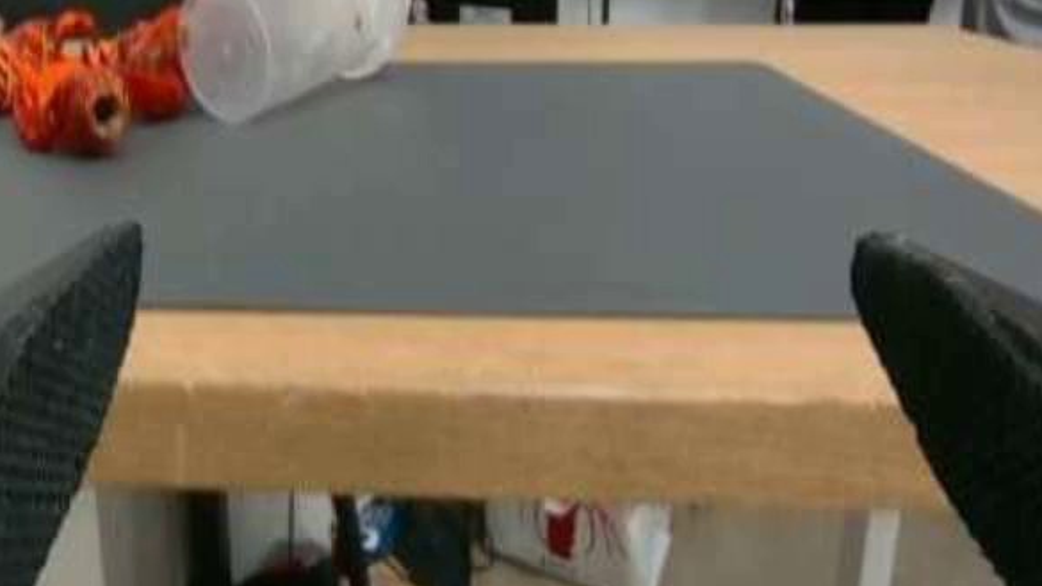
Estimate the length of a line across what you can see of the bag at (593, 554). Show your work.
Actual size ≈ 27.4 cm
Edges: (494, 551), (665, 557)
Size in the image = √((665 - 494)² + (557 - 551)²) = 171 px
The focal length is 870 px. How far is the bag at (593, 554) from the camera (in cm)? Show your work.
Depth = focal length × actual size / size in the image = 870 × 27.4 / 171 = 139.4 cm
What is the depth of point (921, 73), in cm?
52.2
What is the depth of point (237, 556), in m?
1.183
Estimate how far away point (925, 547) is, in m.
1.478
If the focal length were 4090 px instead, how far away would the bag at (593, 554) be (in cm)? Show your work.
Depth = focal length × actual size / size in the image = 4090 × 27.4 / 171 = 655.4 cm
